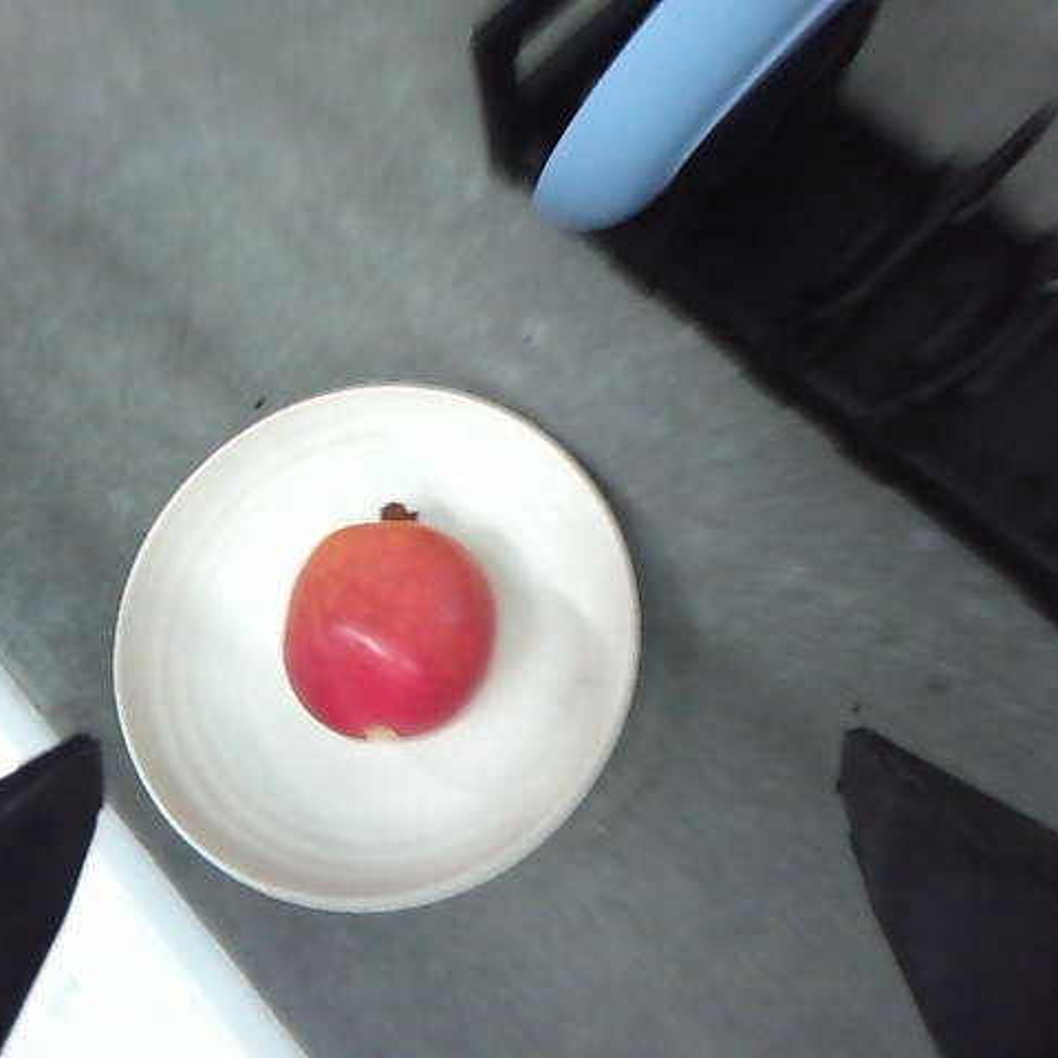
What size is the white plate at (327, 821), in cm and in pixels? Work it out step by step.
Actual size ≈ 20.2 cm
Edges: (376, 386), (376, 909)
Size in the image = 909 - 386 = 523 px
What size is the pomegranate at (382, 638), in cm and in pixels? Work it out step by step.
Actual size ≈ 7.7 cm
Edges: (325, 724), (449, 539)
Size in the image = √((449 - 325)² + (724 - 539)²) = 223 px
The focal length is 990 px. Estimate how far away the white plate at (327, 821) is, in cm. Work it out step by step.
Depth = focal length × actual size / size in the image = 990 × 20.2 / 523 = 38.2 cm
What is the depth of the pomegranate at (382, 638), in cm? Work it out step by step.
Depth = focal length × actual size / size in the image = 990 × 7.7 / 223 = 34.2 cm
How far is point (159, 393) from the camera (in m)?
0.453
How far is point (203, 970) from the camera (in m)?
0.373
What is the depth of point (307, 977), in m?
0.368
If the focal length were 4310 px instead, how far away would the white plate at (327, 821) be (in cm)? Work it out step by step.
Depth = focal length × actual size / size in the image = 4310 × 20.2 / 523 = 166.5 cm
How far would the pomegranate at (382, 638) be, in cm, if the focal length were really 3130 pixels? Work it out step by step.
Depth = focal length × actual size / size in the image = 3130 × 7.7 / 223 = 108.1 cm
